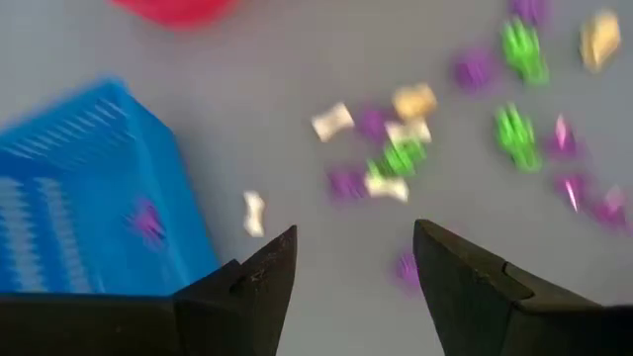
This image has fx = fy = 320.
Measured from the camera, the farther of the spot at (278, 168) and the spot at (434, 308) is the spot at (278, 168).
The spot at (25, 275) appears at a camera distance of 18.8 cm.
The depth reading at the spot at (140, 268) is 22.1 cm.
